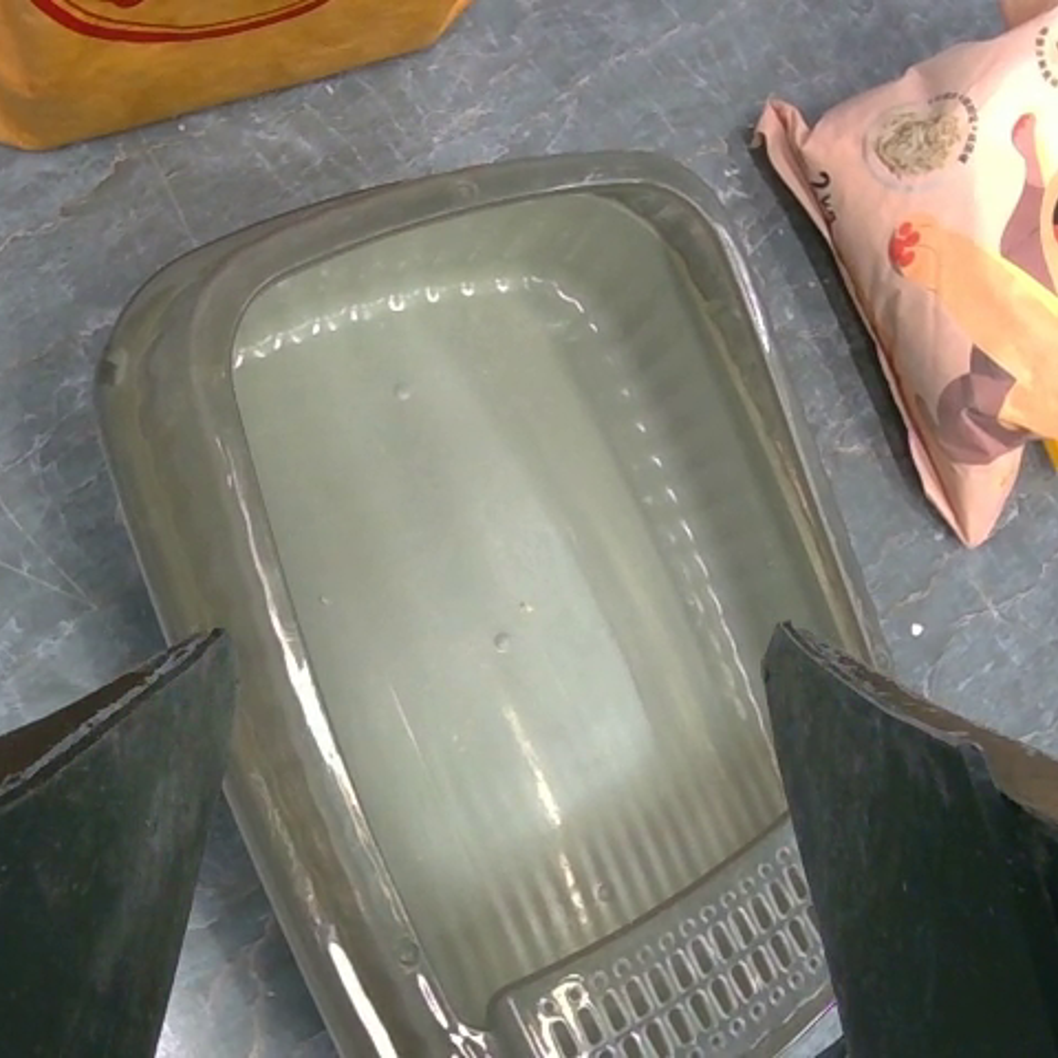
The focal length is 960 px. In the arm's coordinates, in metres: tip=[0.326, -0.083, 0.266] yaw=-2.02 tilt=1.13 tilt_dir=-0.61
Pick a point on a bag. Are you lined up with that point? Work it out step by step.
Bag: pixel (1026, 186)
Going straight down, the gripper lands at: (306, 708)
Offset right in the picture ≈ 0.304 m
Offset up in the picture ≈ 0.239 m
Picture right, in the arm's axes = (cos(yaw), sin(yaw)) = (cos(-2.02), sin(-2.02)) = (-0.434, -0.901)
Picture up, in the arm's axes = (-sin(yaw), cos(yaw)) = (0.901, -0.434)
Move = offset right * picture right + offset up * picture up = 0.304 * (-0.434, -0.901) + 0.239 * (0.901, -0.434) = (0.083, -0.378) m
New position = tip + move = (0.326, -0.083) + (0.083, -0.378) = (0.409, -0.461) m
Distance to move = sqrt(0.083^2 + (-0.378)^2) = 0.387 m
Lined up (within 0.02 m)? 0.387 >= 0.02, so no
